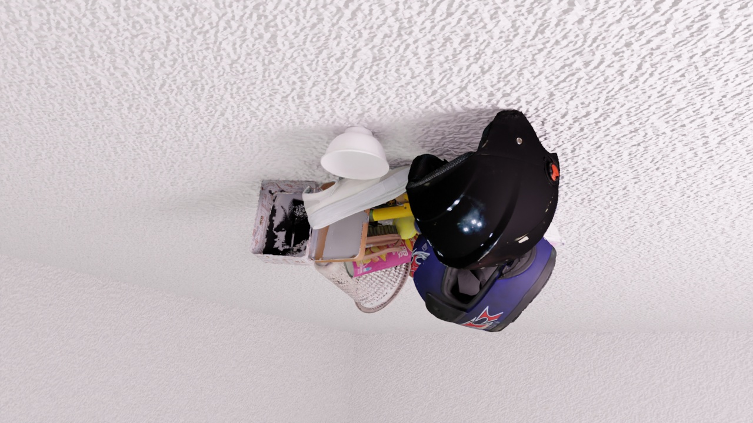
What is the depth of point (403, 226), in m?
1.272
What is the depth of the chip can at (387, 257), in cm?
132.5
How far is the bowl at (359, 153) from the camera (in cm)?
93.2
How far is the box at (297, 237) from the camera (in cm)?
116.1
